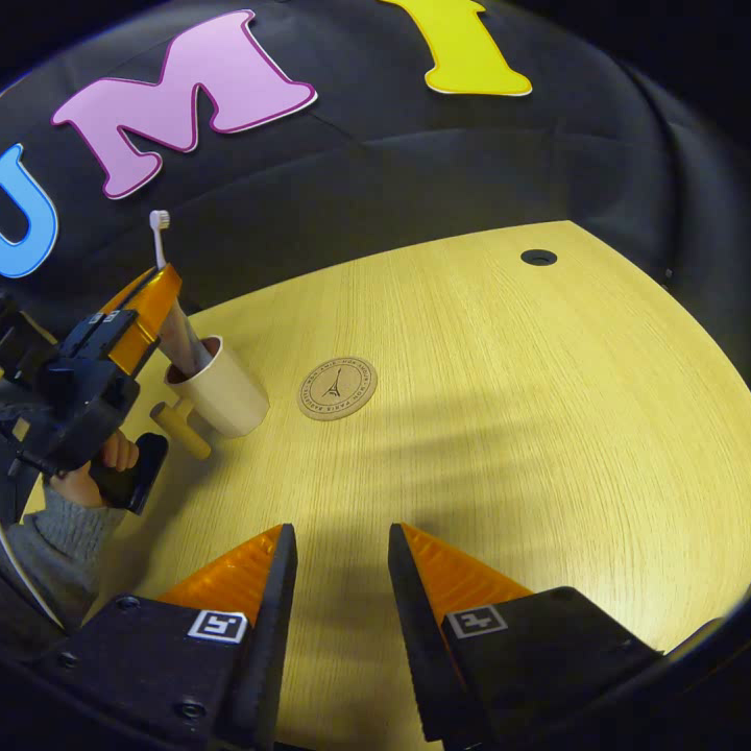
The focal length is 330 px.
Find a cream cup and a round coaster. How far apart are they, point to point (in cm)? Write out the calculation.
Cream cup: pixel (228, 394), depth ≈ 34.7 cm
Round coaster: pixel (338, 388), depth ≈ 36.3 cm
Offset in the image plane ≈ 11.8 cm
Depth offset = 36.3 - 34.7 = 1.6 cm
Total distance = sqrt(offset in the image plane^2 + depth offset^2) = sqrt(11.8^2 + 1.6^2) = 11.9 cm
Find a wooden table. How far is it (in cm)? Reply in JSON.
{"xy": [553, 438], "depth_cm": 22.6}
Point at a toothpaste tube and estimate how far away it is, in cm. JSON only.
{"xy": [184, 339], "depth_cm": 31.3}
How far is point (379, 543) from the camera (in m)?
0.227
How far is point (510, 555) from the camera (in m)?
0.179
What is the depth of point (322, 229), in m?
0.509
